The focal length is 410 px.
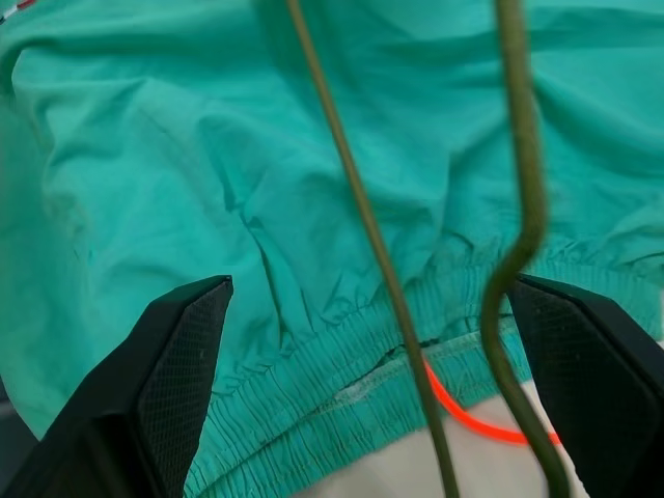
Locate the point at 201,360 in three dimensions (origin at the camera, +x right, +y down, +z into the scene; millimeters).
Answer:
(-26, 23, 83)

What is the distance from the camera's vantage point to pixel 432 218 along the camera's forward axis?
0.170m

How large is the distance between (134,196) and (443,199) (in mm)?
136

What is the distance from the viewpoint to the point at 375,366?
17.6 centimetres

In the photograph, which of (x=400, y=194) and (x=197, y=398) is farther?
(x=400, y=194)

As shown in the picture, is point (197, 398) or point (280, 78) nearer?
point (197, 398)

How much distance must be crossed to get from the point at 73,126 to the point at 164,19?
6.7cm

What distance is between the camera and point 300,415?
6.44 inches

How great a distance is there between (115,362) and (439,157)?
0.488 feet

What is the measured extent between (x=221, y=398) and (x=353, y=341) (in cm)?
5.7

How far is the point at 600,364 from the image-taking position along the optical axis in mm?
69

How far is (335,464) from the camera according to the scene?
0.170 meters

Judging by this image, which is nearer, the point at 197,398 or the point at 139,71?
the point at 197,398

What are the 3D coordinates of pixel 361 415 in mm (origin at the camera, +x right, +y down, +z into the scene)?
(15, 71, 173)

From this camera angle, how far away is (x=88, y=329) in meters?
0.176

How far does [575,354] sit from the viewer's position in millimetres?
76

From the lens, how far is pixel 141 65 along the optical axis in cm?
20.1
